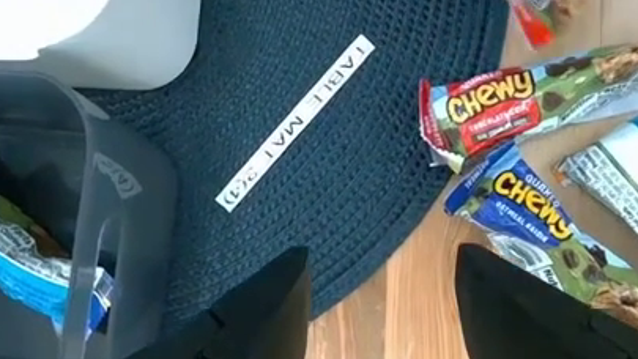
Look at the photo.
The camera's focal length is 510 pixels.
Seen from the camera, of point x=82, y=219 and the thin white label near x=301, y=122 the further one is the thin white label near x=301, y=122.
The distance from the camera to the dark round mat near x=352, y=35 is 22.6 cm.
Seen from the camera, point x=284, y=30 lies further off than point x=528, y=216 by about 4.3 cm.
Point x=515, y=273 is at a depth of 8.8 cm.
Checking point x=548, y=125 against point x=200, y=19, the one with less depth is point x=548, y=125.
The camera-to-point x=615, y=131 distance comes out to 18.8 cm.
